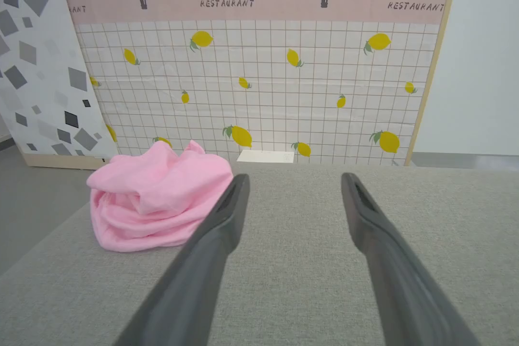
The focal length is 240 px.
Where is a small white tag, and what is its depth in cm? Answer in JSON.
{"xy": [250, 155], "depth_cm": 96.9}
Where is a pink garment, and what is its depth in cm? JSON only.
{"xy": [156, 189], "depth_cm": 25.5}
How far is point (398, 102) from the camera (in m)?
0.85
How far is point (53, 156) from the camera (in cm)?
111.1
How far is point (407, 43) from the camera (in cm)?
75.5
